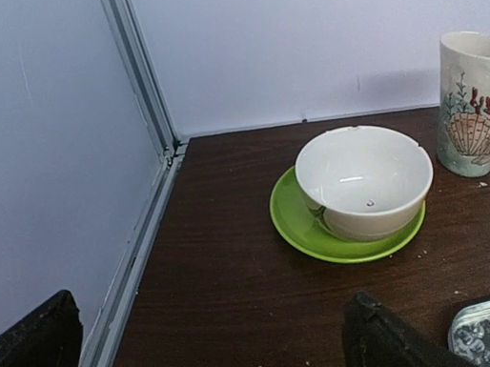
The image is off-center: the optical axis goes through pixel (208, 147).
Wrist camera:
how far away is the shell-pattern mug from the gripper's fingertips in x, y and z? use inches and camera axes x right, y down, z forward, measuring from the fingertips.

(9.0, -5.2, 4.5)

